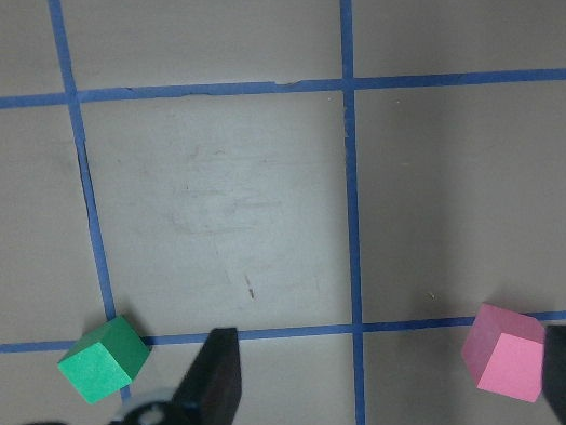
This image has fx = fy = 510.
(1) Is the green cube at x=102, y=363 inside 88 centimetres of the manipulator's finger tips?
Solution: Yes
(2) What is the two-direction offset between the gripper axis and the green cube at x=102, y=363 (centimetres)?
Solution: 24.5 centimetres to the left, 15.5 centimetres down
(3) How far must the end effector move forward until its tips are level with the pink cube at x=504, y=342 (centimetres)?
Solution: Around 27.5 centimetres
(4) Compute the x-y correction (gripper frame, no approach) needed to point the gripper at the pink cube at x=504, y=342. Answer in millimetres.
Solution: 117 millimetres to the right, 135 millimetres down
